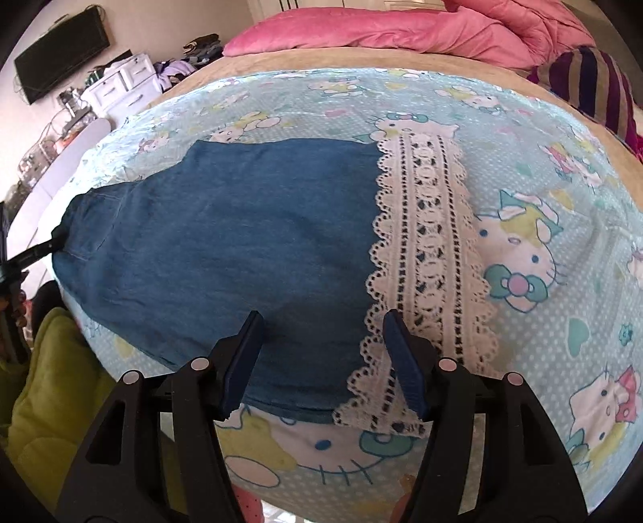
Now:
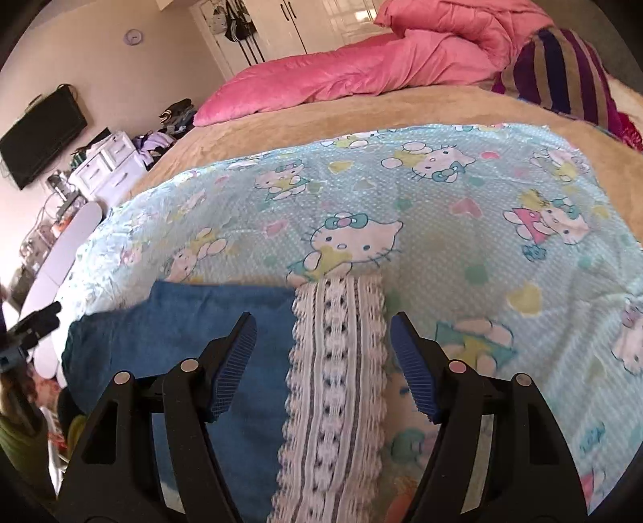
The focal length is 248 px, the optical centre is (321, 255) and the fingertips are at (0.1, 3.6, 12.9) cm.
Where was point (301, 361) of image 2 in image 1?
[391, 185]
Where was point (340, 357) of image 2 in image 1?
[431, 184]
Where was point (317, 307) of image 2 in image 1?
[405, 145]
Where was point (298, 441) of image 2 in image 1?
[391, 263]
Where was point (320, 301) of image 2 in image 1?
[407, 142]
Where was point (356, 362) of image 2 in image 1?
[448, 191]
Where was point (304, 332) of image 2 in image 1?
[392, 163]
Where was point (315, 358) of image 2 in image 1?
[406, 183]
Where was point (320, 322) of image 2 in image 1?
[410, 155]
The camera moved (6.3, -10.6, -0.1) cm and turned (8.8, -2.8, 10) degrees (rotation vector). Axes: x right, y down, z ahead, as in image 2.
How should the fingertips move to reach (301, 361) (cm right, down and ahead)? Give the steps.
In image 1: (391, 185)
Lens distortion: small
Corrected for the turn = (391, 185) rotated by (-8.8, 2.8, -10) degrees = (392, 212)
Shift in y = 212 - 361 = -149 px
Pixels from centre = 212 - 255 = -43 px
Depth = (focal length * move down - pixels from centre * move ahead) / shift = (248 * (-10.6) - (-43) * (-0.1)) / (-149) = (-2628.8 - 4.3) / (-149) = -2633.1 / (-149) = 17.7 cm
Right of the camera ~ -1.5 cm
Down from the camera ~ 8.1 cm
Offset = (right, down, depth) - fingertips = (-1.5, 8.1, 17.7) - (0.1, 3.6, 12.9) = (-1.6, 4.5, 4.8) cm
Would the fingertips close on that exact spot? no
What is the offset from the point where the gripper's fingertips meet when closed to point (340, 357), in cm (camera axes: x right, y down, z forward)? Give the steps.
In image 1: (431, 184)
Lens distortion: too large to triangulate
Depth ~ 15.7 cm
Right of the camera ~ 1.2 cm
Down from the camera ~ 6.9 cm
Offset = (right, down, depth) - fingertips = (1.2, 6.9, 15.7) - (0.1, 3.6, 12.9) = (1.1, 3.3, 2.8) cm
Would the fingertips close on that exact spot? no
